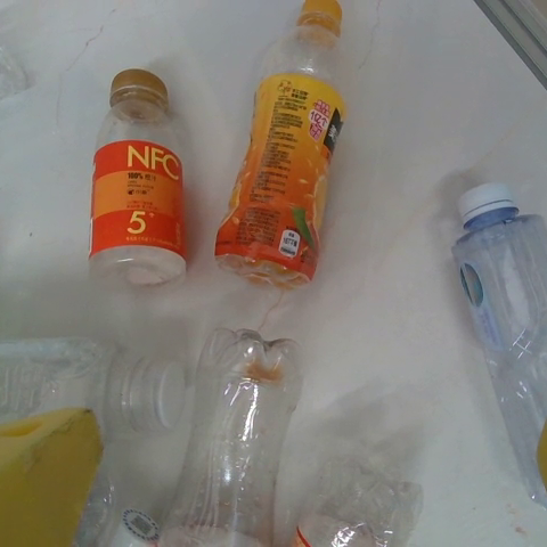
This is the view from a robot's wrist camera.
> In a pixel editor, which arrow, left or right, would you hold to drag a marker placed on the orange bottle at pixel (283, 171) over to the NFC bottle at pixel (138, 188)?
Left.
> Would pushing the NFC bottle at pixel (138, 188) to the right, as seen from the camera, move it toward the orange bottle at pixel (283, 171)?
Yes.
